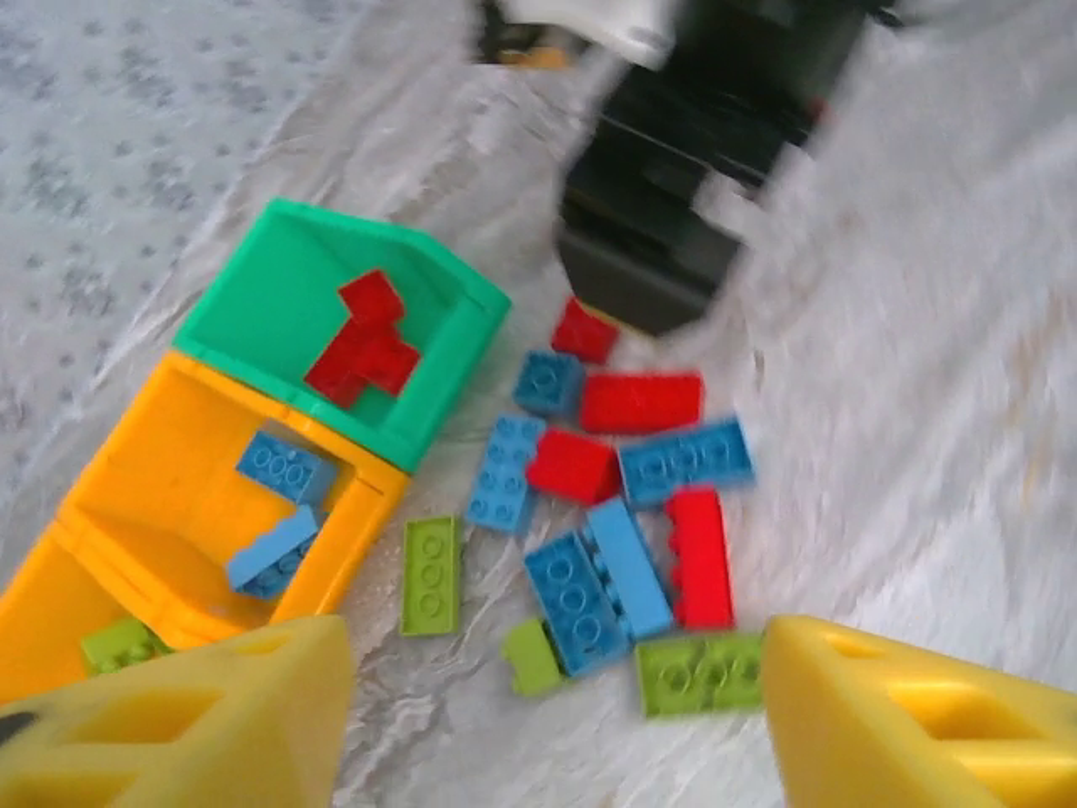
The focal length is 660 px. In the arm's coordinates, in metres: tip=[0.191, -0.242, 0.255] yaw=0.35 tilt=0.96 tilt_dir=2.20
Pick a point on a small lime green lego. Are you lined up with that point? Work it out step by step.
Small lime green lego: at (694, 674)
Spot straight below the gripper: (753, 706)
Gap right in the image ≈ -0.022 m
Gap up in the image ≈ 0.013 m
Image right, in the arm's axes = (cos(yaw), sin(yaw)) = (cos(0.35), sin(0.35)) = (0.939, 0.343)
Image up, in the arm's axes = (-sin(yaw), cos(yaw)) = (-0.343, 0.939)
Move = gap right · image right + gap up · image up = -0.022 · (0.939, 0.343) + 0.013 · (-0.343, 0.939) = (-0.025, 0.005) m
Target = tip + move = (0.191, -0.242) + (-0.025, 0.005) = (0.166, -0.237) m
Length of the move = √((-0.025)² + 0.005²) = 0.025 m
Lined up (within 0.02 m)? 0.025 ≥ 0.02, so no
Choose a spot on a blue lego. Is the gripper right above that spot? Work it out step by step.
Blue lego: at (589, 632)
Spot straight below the gripper: (753, 706)
Gap right in the image ≈ -0.069 m
Gap up in the image ≈ 0.033 m
Image right, in the arm's axes = (cos(yaw), sin(yaw)) = (cos(0.35), sin(0.35)) = (0.939, 0.343)
Image up, in the arm's axes = (-sin(yaw), cos(yaw)) = (-0.343, 0.939)
Move = gap right · image right + gap up · image up = -0.069 · (0.939, 0.343) + 0.033 · (-0.343, 0.939) = (-0.076, 0.007) m
Target = tip + move = (0.191, -0.242) + (-0.076, 0.007) = (0.115, -0.235) m
Length of the move = √((-0.076)² + 0.007²) = 0.076 m
Lined up (within 0.02 m)? 0.076 ≥ 0.02, so no
